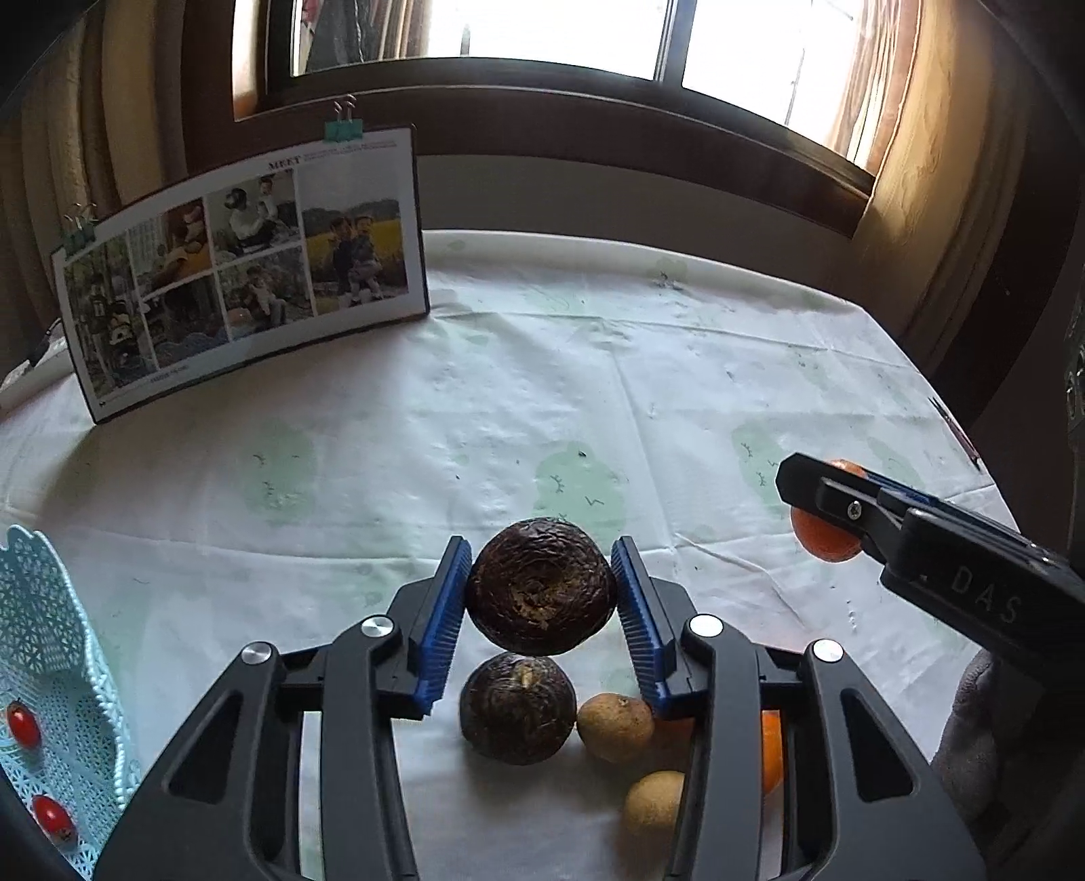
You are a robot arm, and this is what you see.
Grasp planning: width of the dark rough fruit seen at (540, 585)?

Just about 3.9 cm.

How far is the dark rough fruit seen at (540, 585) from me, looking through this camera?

That's 10.4 cm.

